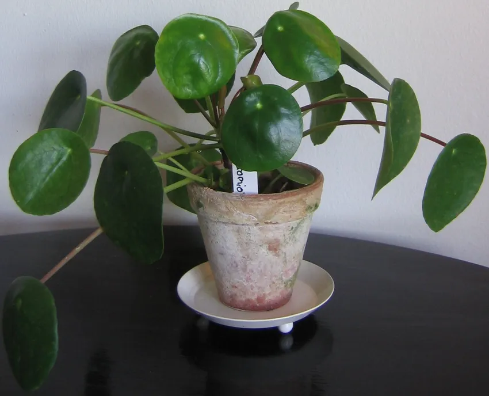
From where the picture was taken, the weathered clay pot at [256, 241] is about 66.3 cm away.
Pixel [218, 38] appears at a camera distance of 56.7 cm.
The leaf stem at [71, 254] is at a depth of 59.2 cm.
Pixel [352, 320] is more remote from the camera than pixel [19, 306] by 16.5 cm.
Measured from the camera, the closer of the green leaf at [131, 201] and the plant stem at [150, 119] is the green leaf.
